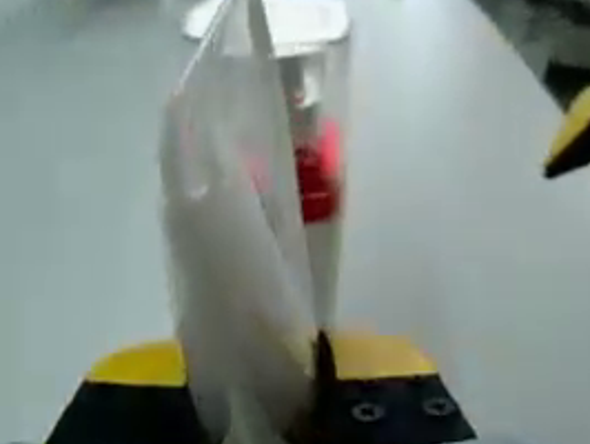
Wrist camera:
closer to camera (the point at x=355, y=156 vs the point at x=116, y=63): the point at x=355, y=156
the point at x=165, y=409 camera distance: 3.3 inches
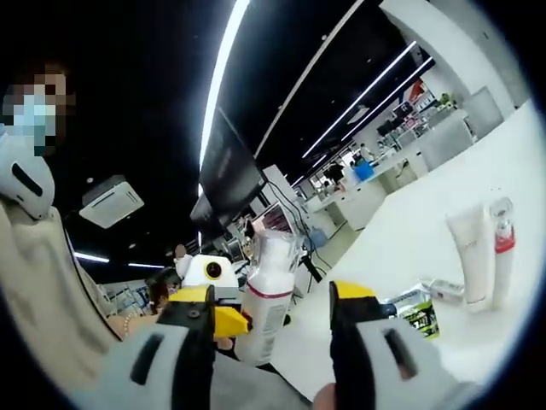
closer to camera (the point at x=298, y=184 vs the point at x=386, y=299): the point at x=386, y=299
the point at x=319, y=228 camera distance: 144.4 inches
